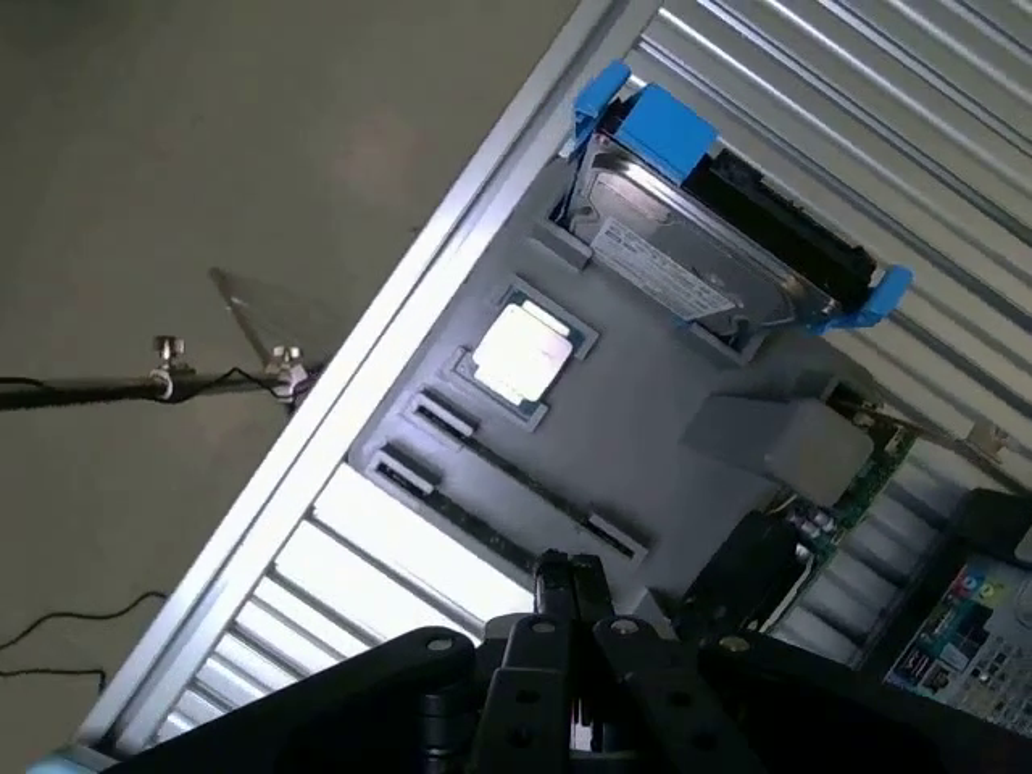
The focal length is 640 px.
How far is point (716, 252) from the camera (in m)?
0.21
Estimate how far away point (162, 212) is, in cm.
118.5
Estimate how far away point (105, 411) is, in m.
1.19
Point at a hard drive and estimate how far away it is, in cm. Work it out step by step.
Location: (674, 242)
Endpoints: (584, 153), (825, 318)
Apparent span = sqrt((825 - 584)^2 + (318 - 153)^2) = 292 px
Actual span: about 9.8 cm
Distance from the camera = focal length * actual span / apparent span = 640 * 9.8 / 292 = 21.5 cm
